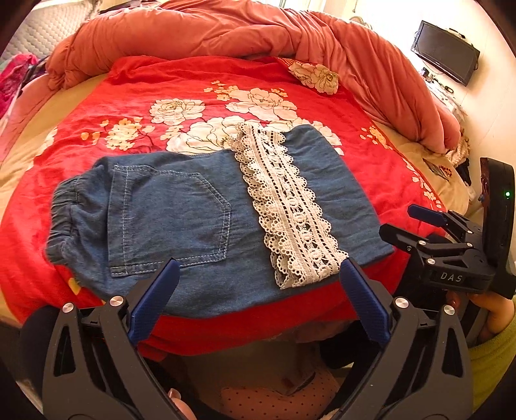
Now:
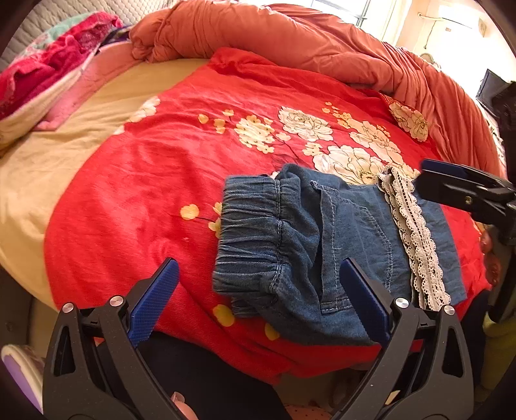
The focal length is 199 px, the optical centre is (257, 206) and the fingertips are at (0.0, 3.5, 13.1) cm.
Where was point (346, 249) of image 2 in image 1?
[140, 218]
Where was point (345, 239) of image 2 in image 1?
[141, 208]
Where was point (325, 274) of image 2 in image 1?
[111, 241]
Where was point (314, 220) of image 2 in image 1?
[106, 198]
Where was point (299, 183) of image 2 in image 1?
[98, 172]
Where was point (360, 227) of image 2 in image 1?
[179, 194]
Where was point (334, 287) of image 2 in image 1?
[120, 253]
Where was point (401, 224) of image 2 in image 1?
[252, 180]
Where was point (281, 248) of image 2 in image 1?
[72, 225]
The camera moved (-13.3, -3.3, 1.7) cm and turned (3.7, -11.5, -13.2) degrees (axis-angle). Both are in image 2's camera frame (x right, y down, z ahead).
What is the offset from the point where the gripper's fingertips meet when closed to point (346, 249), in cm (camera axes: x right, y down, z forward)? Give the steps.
Match in image 1: (140, 218)
Lens distortion: too large to triangulate
Depth ≈ 14.0 cm
Right of the camera ≈ 6.8 cm
Down from the camera ≈ 3.3 cm
Offset = (right, down, depth) − fingertips = (6.8, 3.3, 14.0) − (0.0, 3.5, 13.1) = (6.8, -0.2, 0.9) cm
Would the fingertips close on that exact spot? no
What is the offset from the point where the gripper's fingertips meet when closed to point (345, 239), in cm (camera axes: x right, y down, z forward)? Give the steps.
Match in image 1: (141, 208)
Lens distortion: too large to triangulate
Depth ≈ 14.4 cm
Right of the camera ≈ 6.9 cm
Down from the camera ≈ 2.6 cm
Offset = (right, down, depth) − fingertips = (6.9, 2.6, 14.4) − (0.0, 3.5, 13.1) = (6.9, -0.9, 1.3) cm
Would the fingertips close on that exact spot? no
